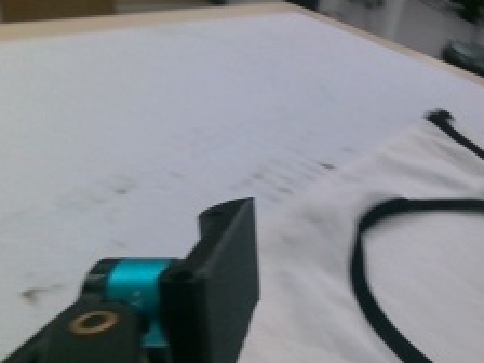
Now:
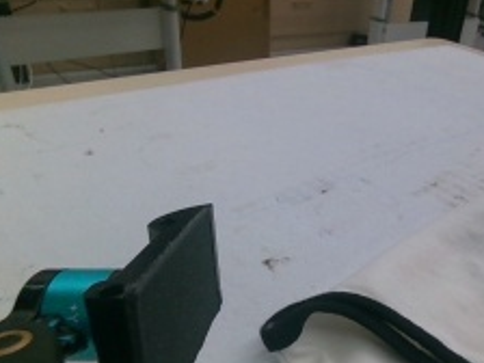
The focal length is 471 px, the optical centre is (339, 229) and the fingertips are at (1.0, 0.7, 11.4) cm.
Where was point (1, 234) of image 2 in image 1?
out of view
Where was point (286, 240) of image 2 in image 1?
[61, 261]
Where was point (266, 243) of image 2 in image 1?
[33, 266]
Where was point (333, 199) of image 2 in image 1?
[133, 201]
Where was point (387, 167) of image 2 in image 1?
[206, 157]
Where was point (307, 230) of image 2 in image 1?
[93, 244]
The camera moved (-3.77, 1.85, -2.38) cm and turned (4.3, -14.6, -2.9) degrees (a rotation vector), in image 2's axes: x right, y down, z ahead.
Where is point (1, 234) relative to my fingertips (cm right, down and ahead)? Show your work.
Match in image 1: out of view, so can't triangulate
Depth ≈ 22.0 cm
Right of the camera ≈ -16.0 cm
Down from the camera ≈ 0.3 cm
Offset = (right, down, depth) - fingertips = (-16.0, 0.3, 22.0) - (1.0, 0.7, 11.4) = (-17.0, -0.4, 10.6) cm
Would the fingertips close on that exact spot? no
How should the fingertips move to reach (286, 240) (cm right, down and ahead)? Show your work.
Match in image 1: (61, 261)
Lens distortion: small
Without the rotation = (61, 261) rotated by (-4.3, 14.6, 2.9) degrees = (201, 282)
Shift in x = 201 - 286 = -85 px
Pixels from centre = 201 - 339 = -138 px
Depth = (focal length · move right - pixels from centre · move ahead) / shift = (471 · (-3.77) - (-138) · (-2.38)) / (-85) = (-1775.67 - 328.44) / (-85) = -2104.11 / (-85) = 24.8 cm
Right of the camera = (x - centre x) · depth / focal length = (286 - 339) · 24.8 / 471 = -2.8 cm
Down from the camera = (y - centre y) · depth / focal length = (240 - 229) · 24.8 / 471 = 0.6 cm
Offset = (right, down, depth) - fingertips = (-2.8, 0.6, 24.8) - (1.0, 0.7, 11.4) = (-3.8, -0.1, 13.4) cm
Would the fingertips close on that exact spot? no
